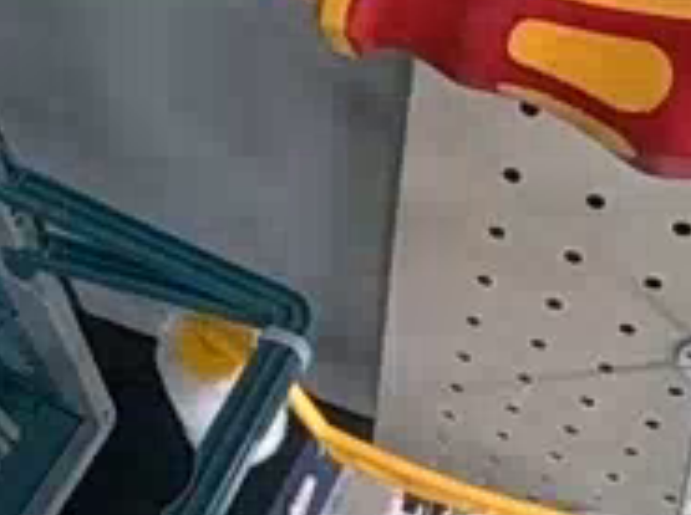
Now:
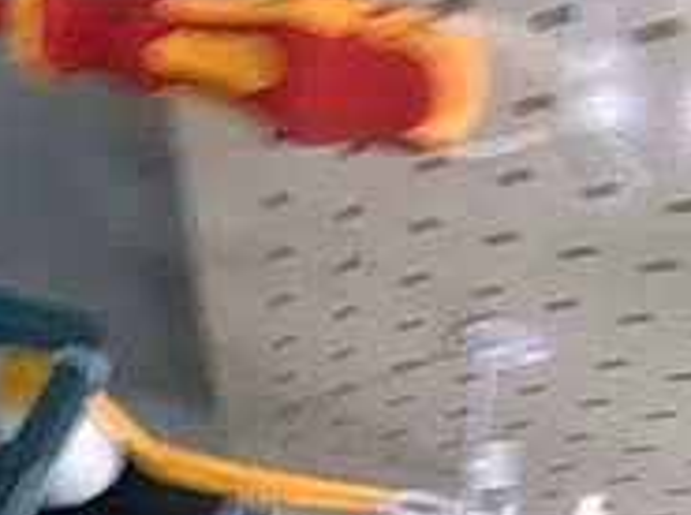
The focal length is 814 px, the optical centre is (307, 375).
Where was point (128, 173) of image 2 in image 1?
[330, 115]
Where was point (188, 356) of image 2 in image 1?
[350, 308]
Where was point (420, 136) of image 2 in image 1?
out of view
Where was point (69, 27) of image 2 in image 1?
out of view
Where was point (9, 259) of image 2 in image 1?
[179, 184]
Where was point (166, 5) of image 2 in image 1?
out of view
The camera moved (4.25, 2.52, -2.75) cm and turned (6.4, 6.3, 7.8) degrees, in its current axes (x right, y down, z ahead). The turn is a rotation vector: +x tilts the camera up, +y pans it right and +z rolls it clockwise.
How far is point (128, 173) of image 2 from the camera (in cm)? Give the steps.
Match in image 1: (330, 115)
Lens distortion: small
Without the rotation = (330, 115) rotated by (-6.4, -6.3, -7.8) degrees = (212, 216)
Parallax in x = 212 - 128 = 84 px
Pixels from centre = 212 - 307 = -95 px
Depth = (focal length * move right - pixels from centre * move ahead) / parallax = (814 * 4.25 - (-95) * (-2.75)) / 84 = (3459.5 - 261.25) / 84 = 3198.25 / 84 = 38.1 cm
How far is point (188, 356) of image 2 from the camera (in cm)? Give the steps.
Match in image 1: (350, 308)
Lens distortion: small
Without the rotation = (350, 308) rotated by (-6.4, -6.3, -7.8) degrees = (257, 400)
Parallax in x = 257 - 188 = 69 px
Pixels from centre = 257 - 307 = -50 px
Depth = (focal length * move right - pixels from centre * move ahead) / parallax = (814 * 4.25 - (-50) * (-2.75)) / 69 = (3459.5 - 137.5) / 69 = 3322 / 69 = 48.1 cm
